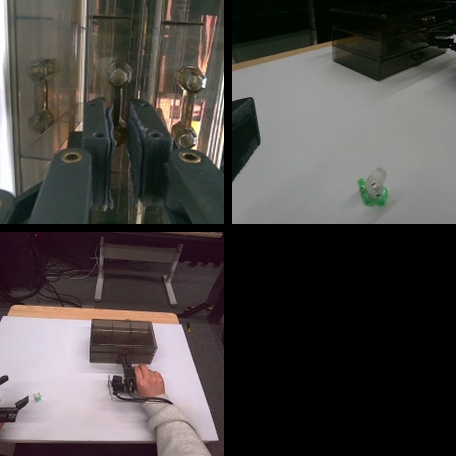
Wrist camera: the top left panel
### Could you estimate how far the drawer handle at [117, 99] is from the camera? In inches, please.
roughly 3.9 inches

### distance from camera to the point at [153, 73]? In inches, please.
roughly 3.7 inches

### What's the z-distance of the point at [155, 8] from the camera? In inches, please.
roughly 4.1 inches

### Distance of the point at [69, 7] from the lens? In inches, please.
roughly 4.2 inches

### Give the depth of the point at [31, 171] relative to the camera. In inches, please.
roughly 4.8 inches

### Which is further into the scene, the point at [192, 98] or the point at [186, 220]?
the point at [192, 98]

